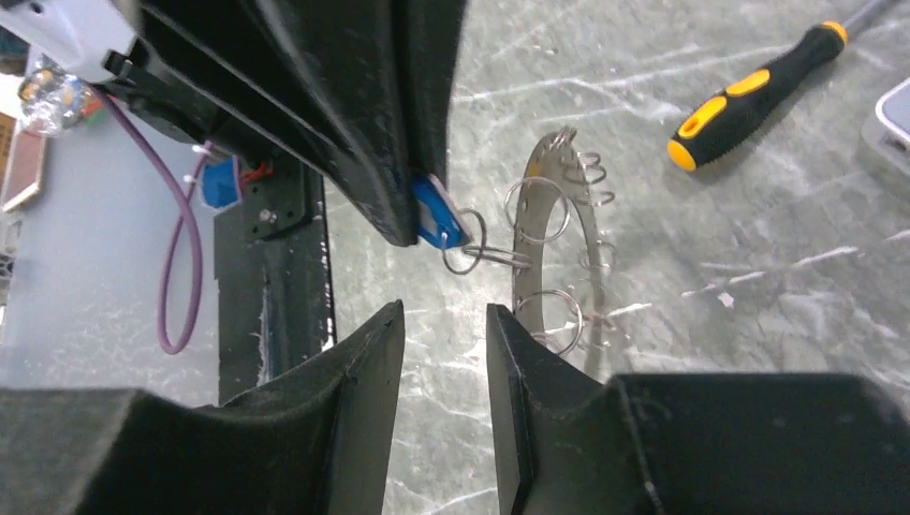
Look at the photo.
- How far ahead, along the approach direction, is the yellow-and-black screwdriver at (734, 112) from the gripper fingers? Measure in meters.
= 0.132
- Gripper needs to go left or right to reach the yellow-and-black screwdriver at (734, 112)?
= right
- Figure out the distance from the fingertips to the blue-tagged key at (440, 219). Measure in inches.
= 1.7
